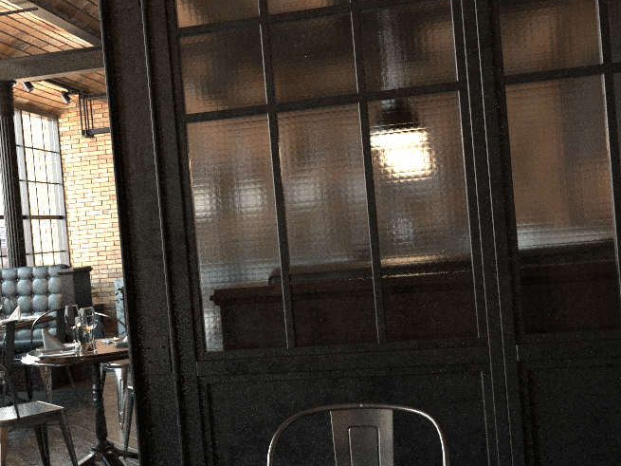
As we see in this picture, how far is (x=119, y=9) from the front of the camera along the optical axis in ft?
9.70

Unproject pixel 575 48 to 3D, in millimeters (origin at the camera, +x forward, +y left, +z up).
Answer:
(2754, -835, 582)

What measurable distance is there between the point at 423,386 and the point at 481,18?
121cm

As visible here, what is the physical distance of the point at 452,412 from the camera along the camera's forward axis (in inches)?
111

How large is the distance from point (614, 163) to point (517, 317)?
1.87 ft

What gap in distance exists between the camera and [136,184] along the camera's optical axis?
9.72 feet

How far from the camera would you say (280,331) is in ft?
9.52

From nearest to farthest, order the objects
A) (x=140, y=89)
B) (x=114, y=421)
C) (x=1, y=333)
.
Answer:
(x=140, y=89) → (x=114, y=421) → (x=1, y=333)

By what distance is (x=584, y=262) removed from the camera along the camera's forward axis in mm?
2760

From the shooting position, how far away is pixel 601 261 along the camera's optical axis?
2.75m

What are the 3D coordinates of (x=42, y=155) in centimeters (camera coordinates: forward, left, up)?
(1268, 413, 120)

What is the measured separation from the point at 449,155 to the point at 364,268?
0.47 m

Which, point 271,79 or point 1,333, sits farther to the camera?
point 1,333

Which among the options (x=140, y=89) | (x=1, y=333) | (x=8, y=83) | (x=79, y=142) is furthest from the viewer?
(x=79, y=142)

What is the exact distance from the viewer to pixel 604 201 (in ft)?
9.02

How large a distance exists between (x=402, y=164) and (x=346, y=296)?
0.48 metres

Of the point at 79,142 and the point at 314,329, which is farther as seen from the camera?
the point at 79,142

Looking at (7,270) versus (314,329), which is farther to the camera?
(7,270)

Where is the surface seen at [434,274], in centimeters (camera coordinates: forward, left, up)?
(283, -41, -14)

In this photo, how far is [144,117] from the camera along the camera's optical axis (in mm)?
2953

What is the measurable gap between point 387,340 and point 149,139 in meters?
1.08

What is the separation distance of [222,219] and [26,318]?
16.0 feet

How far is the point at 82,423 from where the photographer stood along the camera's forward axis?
6.33 m
